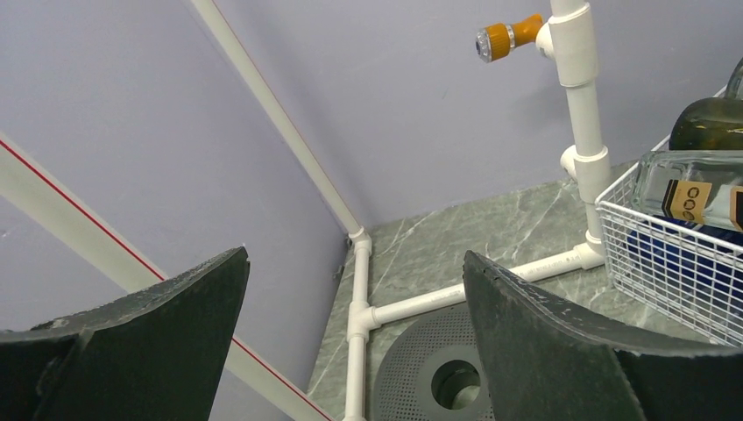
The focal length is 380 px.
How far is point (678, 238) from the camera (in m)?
0.329
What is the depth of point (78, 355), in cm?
6.1
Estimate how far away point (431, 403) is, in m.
0.401
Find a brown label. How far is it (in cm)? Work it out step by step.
Position in the image: (687, 193)
Edge pixels: (682, 220), (689, 182)
Size in the image = √((689 - 682)² + (220 - 182)²) = 39 px
Physical size ≈ 3.3 cm
Depth = focal length × physical size / size in the image = 380 × 3.3 / 39 = 32.2 cm
